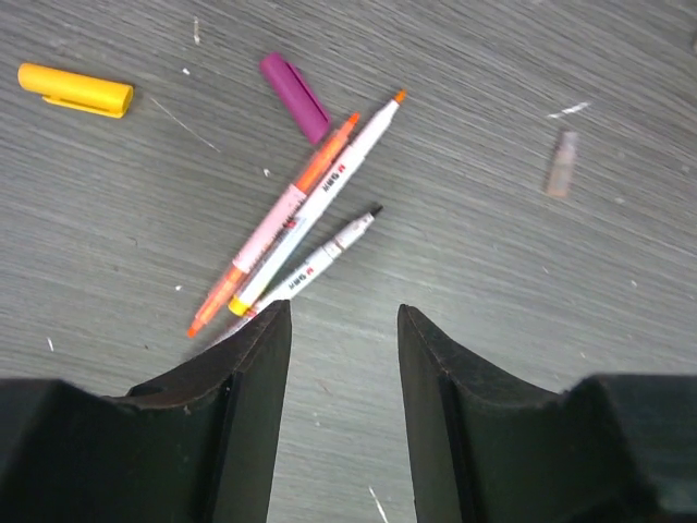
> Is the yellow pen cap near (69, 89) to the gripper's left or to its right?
left
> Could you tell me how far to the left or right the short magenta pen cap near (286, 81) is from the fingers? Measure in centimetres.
left: 2.6
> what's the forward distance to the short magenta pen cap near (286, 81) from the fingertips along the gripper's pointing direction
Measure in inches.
4.0
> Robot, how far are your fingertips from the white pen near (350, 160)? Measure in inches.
3.3
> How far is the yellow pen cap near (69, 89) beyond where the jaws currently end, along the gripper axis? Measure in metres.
0.084
